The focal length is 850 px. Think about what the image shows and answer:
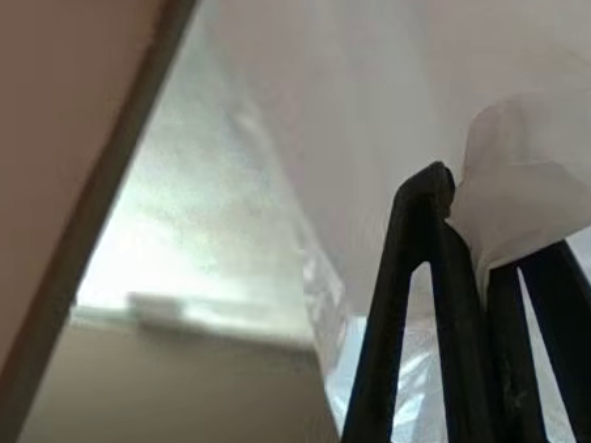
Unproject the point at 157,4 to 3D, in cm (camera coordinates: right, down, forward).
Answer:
(-8.7, -13.9, 56.3)

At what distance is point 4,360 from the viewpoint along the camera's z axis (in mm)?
449

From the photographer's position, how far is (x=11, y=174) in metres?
0.462

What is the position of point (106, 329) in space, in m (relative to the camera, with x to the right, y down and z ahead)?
(-0.243, 0.141, 1.144)

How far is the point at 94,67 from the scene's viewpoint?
20.32 inches

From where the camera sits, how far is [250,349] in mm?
1123

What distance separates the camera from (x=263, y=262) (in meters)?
0.956

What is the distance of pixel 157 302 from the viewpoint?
109.9 cm

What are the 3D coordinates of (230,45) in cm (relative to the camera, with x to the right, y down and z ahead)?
(-5.0, -14.0, 68.8)

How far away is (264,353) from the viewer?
1.120m

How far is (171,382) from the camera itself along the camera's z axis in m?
1.106

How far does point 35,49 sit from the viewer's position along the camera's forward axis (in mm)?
483
